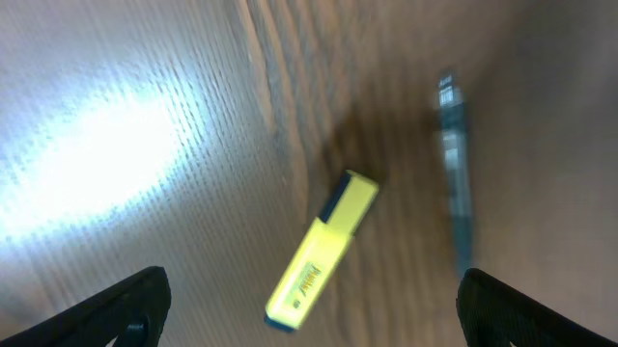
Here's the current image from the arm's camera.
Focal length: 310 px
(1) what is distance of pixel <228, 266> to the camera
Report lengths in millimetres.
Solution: 209 mm
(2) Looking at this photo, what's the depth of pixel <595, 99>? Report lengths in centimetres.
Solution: 19 cm
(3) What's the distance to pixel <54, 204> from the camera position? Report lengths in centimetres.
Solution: 19 cm
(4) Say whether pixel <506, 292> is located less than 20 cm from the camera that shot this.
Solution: Yes
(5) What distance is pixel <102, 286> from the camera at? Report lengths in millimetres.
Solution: 210 mm
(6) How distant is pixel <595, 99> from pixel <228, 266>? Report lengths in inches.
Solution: 10 in
